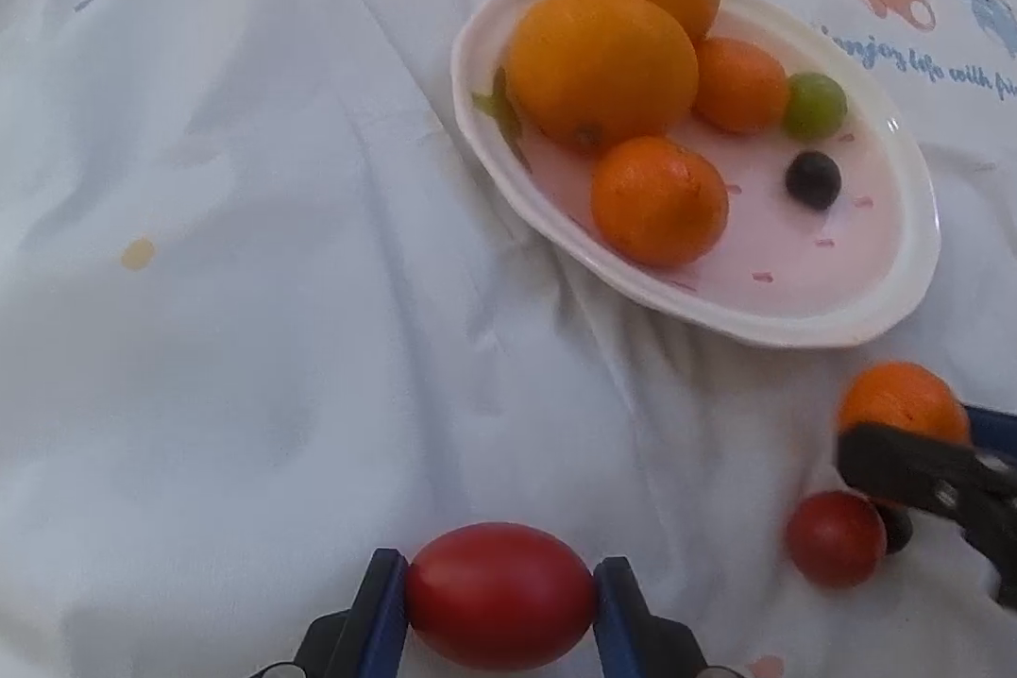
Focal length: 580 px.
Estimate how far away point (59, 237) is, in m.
0.14
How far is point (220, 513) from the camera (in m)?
0.13
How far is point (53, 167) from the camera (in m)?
0.14
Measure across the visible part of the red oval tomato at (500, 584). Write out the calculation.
True size ≈ 3.1 cm
Edges: (496, 522), (506, 671)
Size in the image = √((506 − 496)² + (671 − 522)²) = 149 px
